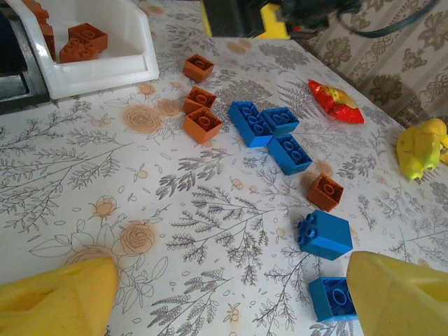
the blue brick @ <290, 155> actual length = 5.4 centimeters
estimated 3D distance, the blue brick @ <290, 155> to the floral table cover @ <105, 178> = 20.9 centimeters
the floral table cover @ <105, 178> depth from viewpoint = 24.6 centimeters
